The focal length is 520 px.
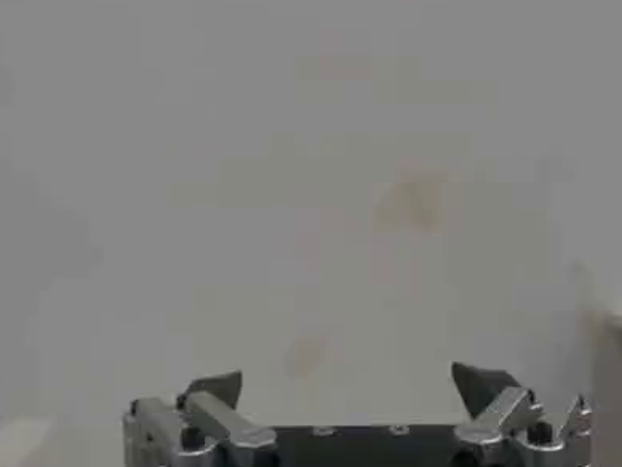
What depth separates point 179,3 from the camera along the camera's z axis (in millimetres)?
650

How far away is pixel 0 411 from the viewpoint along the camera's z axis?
2.075 ft

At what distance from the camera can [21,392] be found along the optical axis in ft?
2.09

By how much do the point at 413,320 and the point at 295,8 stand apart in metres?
0.42

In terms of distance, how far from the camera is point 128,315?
647 millimetres

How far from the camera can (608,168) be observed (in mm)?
699

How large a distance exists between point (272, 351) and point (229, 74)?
35.1cm

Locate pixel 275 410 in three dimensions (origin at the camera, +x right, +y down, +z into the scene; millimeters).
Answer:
(-45, 228, 666)

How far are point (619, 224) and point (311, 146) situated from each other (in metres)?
0.43

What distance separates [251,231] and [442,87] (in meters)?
0.31

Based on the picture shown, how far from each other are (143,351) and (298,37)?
438 mm

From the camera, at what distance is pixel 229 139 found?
25.91 inches

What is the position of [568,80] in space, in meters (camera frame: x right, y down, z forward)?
(0.346, -0.204, 0.695)

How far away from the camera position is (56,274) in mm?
637

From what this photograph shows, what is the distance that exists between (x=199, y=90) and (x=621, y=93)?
56.2cm

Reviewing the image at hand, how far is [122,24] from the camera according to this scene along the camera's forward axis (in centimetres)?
64.3

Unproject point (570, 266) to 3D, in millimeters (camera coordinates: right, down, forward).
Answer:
(352, 44, 696)

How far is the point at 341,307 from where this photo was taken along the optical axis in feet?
2.21
